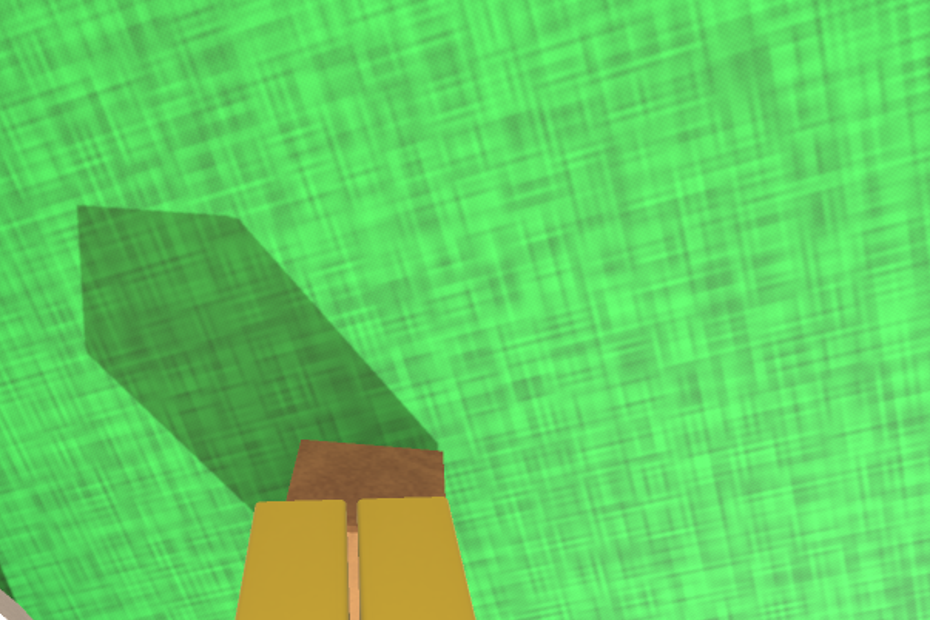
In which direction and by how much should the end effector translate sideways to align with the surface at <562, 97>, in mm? right: 42
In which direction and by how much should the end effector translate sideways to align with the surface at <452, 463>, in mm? right: 25
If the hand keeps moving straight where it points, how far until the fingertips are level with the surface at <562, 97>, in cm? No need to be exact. 10
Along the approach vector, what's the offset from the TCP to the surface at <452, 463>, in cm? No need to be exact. 9
